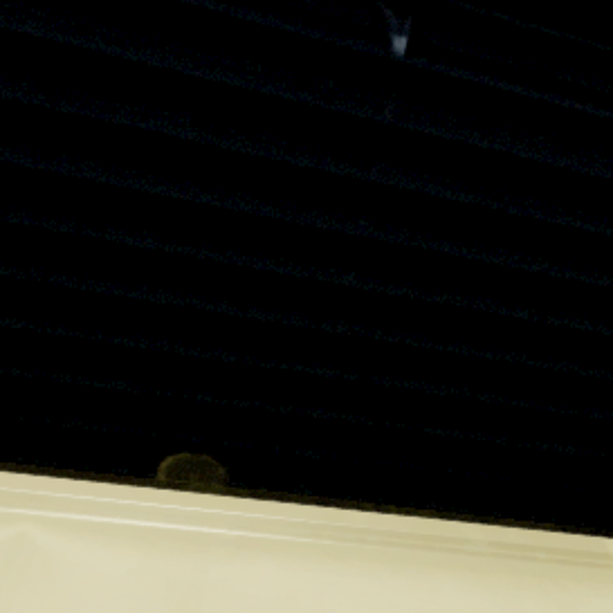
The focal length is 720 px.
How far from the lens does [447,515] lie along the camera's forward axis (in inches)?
39.3

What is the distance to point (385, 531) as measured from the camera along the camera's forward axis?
36.7 inches

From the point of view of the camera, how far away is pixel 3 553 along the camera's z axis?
32.2 inches

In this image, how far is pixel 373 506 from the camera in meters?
0.99

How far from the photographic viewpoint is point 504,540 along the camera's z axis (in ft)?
3.12

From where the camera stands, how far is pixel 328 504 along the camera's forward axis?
0.98 m

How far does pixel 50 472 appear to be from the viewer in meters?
0.95

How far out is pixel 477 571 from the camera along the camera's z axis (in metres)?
0.90
